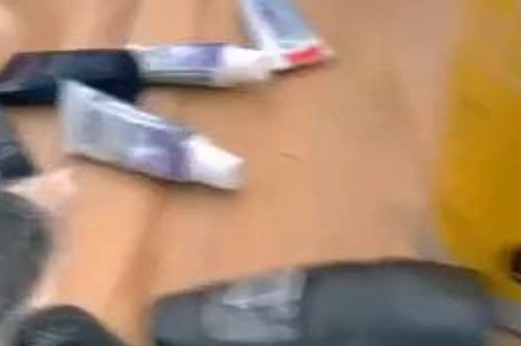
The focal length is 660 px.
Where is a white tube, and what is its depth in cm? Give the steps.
Pixel: (122, 136)
Opposite edges: (136, 171), (158, 118)
Size in the image = sqrt((158 - 136)^2 + (171 - 118)^2) = 57 px
True size ≈ 2.7 cm
Depth = focal length * true size / size in the image = 660 * 2.7 / 57 = 31.3 cm
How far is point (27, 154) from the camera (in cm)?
34.0
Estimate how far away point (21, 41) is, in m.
0.433
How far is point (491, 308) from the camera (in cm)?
19.4
